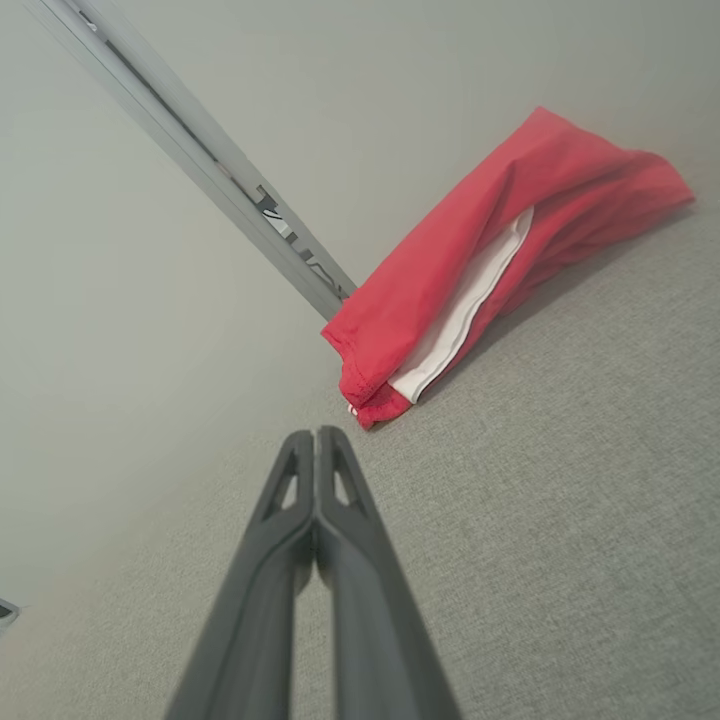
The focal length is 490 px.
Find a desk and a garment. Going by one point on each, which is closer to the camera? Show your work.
Desk: at (497, 560), depth ≈ 20.0 cm
Garment: at (490, 260), depth ≈ 28.8 cm
Depths: 20.0 < 28.8
Closer to the camera: desk
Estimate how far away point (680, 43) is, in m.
0.56
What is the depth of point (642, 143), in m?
0.33
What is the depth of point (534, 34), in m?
0.57
